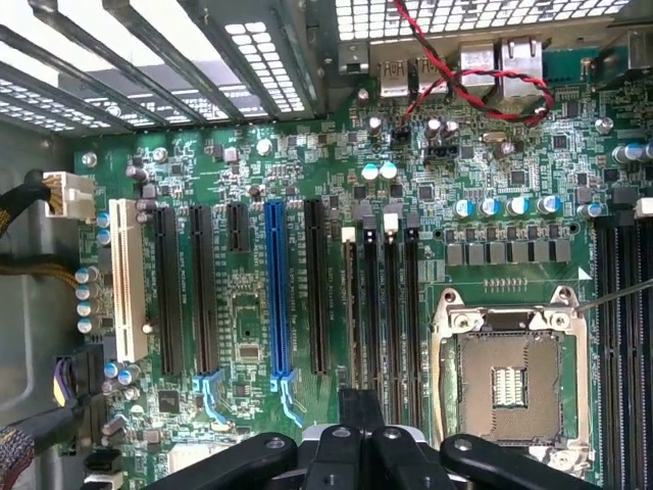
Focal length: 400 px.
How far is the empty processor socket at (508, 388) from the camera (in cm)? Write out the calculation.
True size: about 4.9 cm
Endpoints: (460, 388), (559, 388)
Size in pixels = 559 - 460 = 99 px
Distance from the camera = focal length * true size / size in pixels = 400 * 4.9 / 99 = 19.8 cm
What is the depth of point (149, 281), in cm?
22.2
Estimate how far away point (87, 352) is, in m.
0.21
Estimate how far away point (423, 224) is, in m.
0.21
